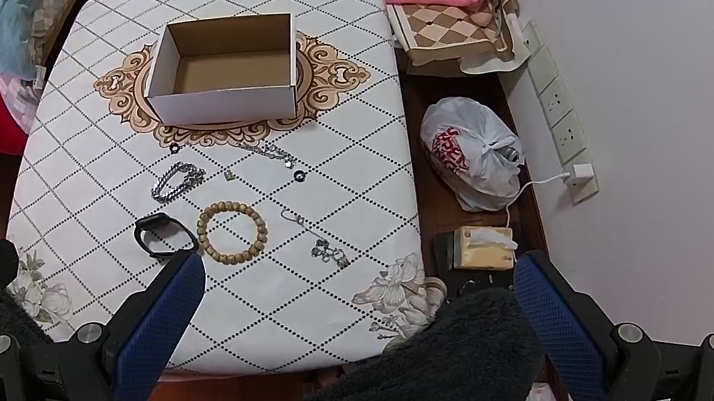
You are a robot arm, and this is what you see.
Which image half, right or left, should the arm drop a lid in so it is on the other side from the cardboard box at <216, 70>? Right
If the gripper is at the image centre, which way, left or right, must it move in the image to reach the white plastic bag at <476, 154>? Right
